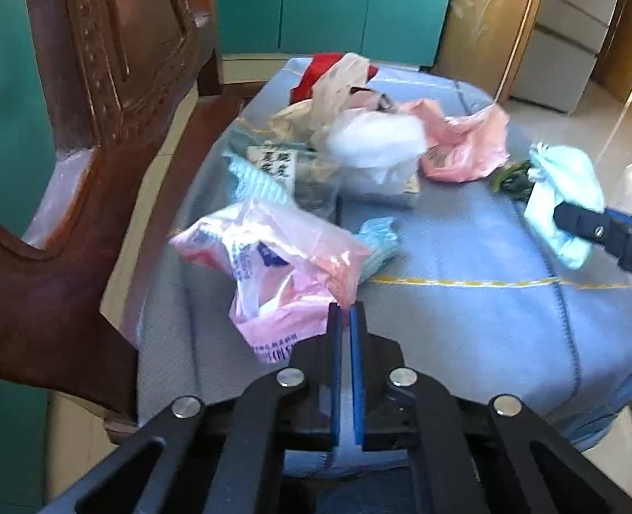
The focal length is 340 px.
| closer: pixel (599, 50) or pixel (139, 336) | pixel (139, 336) |
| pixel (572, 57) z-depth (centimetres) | 128.4 |
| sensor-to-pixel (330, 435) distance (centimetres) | 6.8 |
